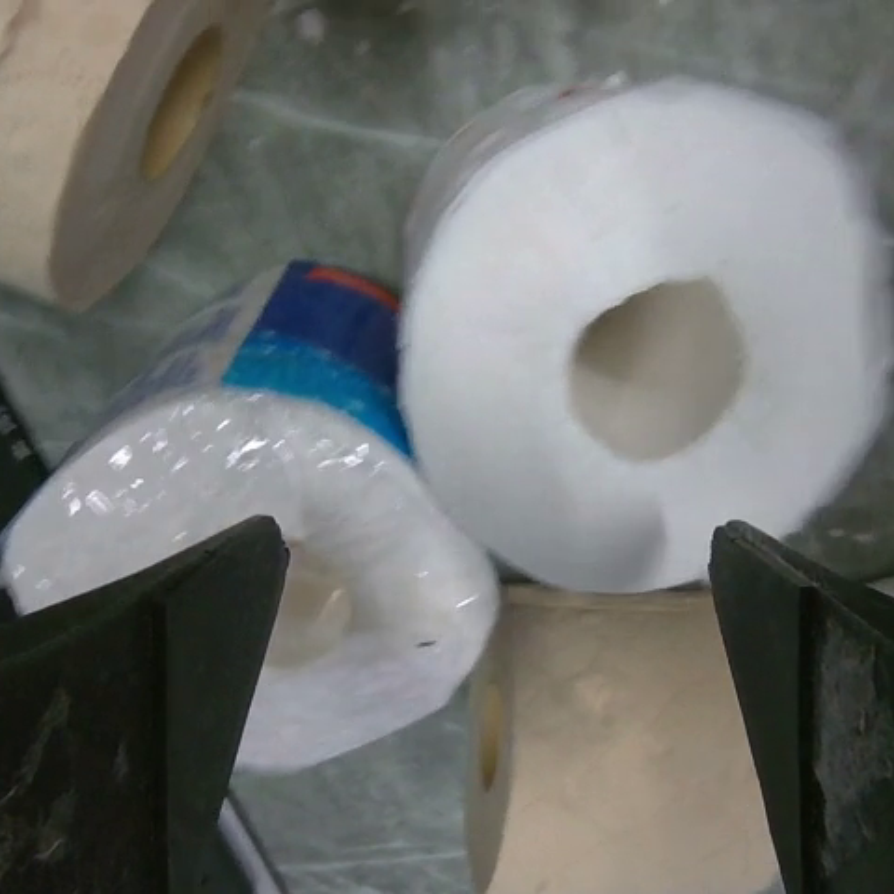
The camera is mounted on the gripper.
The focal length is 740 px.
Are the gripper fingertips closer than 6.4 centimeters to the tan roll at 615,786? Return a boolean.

False

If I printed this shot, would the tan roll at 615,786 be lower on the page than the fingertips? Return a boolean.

True

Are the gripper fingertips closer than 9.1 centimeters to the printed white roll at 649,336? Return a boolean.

True

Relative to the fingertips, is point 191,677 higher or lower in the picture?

Lower

